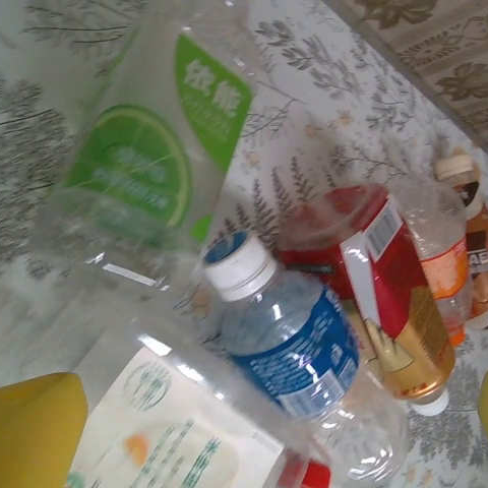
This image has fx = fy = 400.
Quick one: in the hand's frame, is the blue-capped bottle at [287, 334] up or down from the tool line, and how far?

down by 4.3 cm

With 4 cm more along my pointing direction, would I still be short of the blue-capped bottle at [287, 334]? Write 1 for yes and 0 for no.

1

